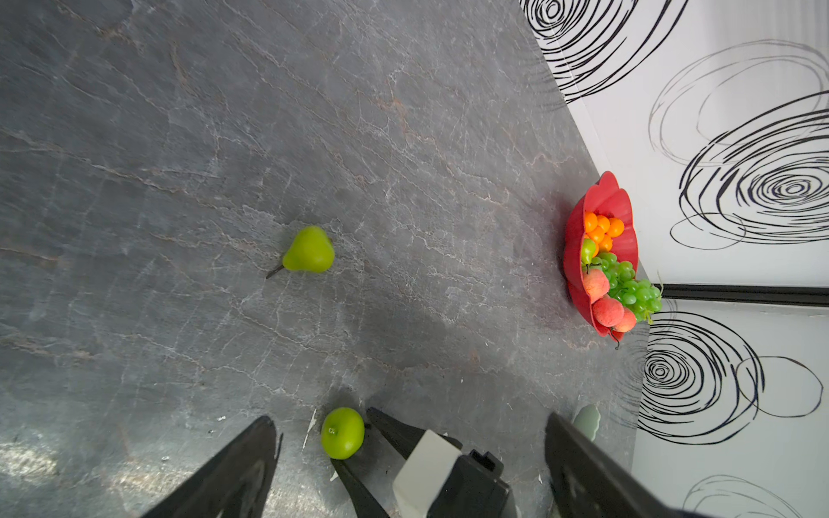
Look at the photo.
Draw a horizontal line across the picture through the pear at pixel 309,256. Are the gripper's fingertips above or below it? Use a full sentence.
In the picture, the gripper's fingertips are below the pear at pixel 309,256.
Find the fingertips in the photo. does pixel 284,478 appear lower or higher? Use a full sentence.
In the photo, pixel 284,478 appears lower than the fingertips.
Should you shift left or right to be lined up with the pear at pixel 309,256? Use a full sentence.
In this image, the pear at pixel 309,256 sits on the gripper's left.
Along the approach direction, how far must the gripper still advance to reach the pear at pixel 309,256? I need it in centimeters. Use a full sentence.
For the fingertips to be even with the pear at pixel 309,256, the arm must advance 11.2 centimeters.
